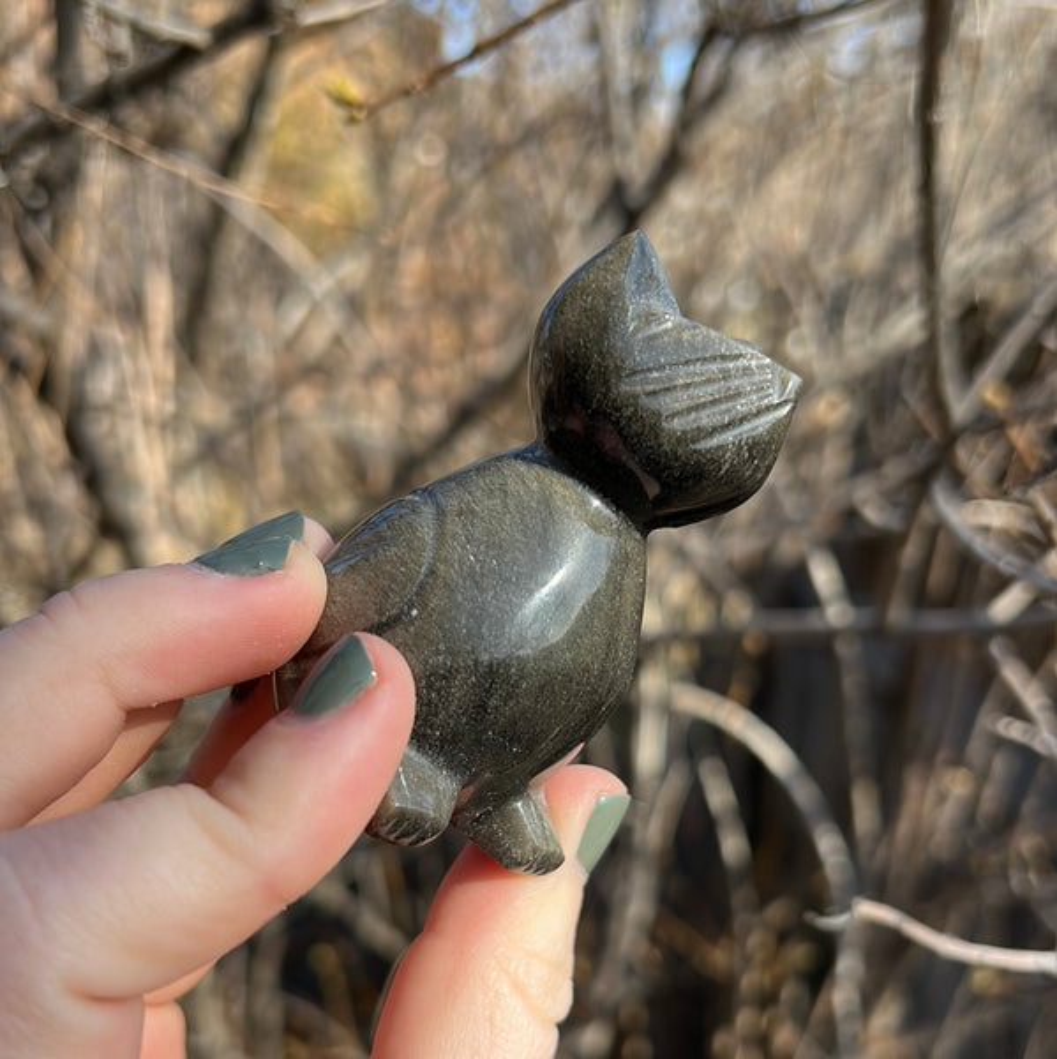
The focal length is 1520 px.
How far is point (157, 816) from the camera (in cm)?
13.6
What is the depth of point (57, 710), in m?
0.152
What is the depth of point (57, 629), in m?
0.151
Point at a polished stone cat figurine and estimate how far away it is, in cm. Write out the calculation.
Location: (547, 551)
Edges: (389, 837), (680, 313)
Size in the image = √((680 - 389)² + (837 - 313)²) = 599 px
Real size ≈ 6.2 cm
Distance = focal length × real size / size in the image = 1520 × 6.2 / 599 = 15.7 cm
